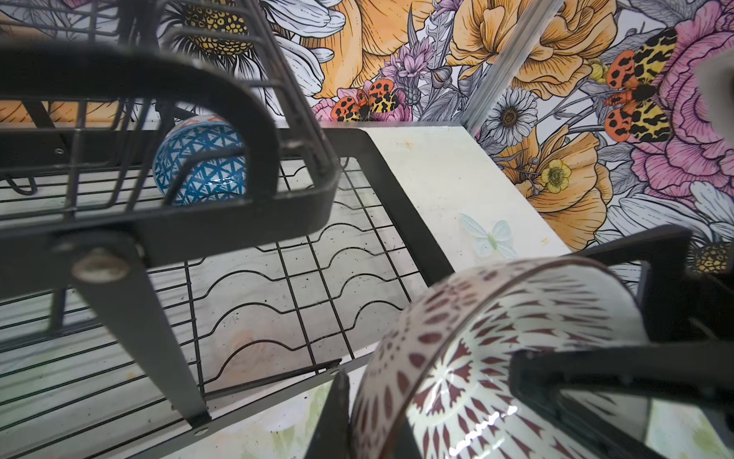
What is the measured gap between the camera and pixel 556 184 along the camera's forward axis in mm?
597

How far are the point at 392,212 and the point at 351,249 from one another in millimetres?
83

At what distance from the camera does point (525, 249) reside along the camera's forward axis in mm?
489

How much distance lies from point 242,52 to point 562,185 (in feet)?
2.086

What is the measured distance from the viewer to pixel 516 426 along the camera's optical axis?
0.430 ft

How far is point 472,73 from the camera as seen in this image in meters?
0.631

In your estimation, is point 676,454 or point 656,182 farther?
point 656,182

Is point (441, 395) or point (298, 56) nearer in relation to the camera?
point (441, 395)

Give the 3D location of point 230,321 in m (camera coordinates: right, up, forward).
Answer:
(-0.130, -0.081, 0.264)

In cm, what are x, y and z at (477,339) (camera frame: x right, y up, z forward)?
(5.2, -4.9, 13.3)

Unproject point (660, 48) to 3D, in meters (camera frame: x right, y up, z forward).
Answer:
(0.453, 0.261, 0.438)

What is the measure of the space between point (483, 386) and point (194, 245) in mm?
137

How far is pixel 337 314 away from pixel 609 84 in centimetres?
59.2

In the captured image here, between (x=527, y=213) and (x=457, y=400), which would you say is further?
(x=527, y=213)

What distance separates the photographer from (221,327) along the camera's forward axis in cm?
25.8

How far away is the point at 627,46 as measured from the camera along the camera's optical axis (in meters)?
0.469

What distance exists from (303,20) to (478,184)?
0.404m

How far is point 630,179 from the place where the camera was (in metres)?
0.494

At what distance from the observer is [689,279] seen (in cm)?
13.9

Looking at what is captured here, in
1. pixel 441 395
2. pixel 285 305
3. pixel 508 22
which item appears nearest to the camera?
pixel 441 395

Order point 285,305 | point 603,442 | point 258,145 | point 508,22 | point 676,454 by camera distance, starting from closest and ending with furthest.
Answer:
point 258,145, point 603,442, point 285,305, point 676,454, point 508,22

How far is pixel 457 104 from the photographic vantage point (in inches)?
26.97
